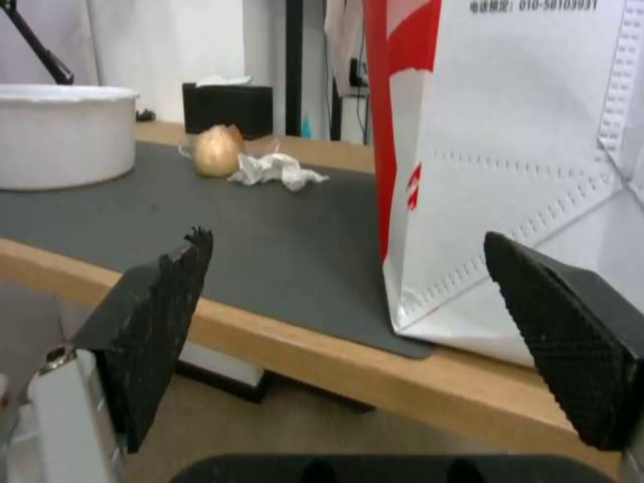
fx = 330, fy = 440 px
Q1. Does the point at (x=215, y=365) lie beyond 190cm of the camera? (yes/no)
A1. no

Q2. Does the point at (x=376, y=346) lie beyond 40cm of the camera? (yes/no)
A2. no

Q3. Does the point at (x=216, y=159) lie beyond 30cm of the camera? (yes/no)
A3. yes

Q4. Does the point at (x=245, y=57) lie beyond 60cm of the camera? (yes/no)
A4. yes

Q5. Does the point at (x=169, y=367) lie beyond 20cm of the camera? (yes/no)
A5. no

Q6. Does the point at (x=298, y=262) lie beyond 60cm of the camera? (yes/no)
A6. no

